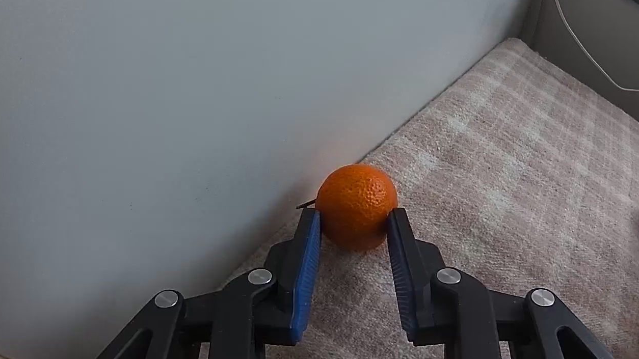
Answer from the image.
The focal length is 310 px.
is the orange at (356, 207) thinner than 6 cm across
Yes
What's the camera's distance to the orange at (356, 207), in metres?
0.115 m or so.
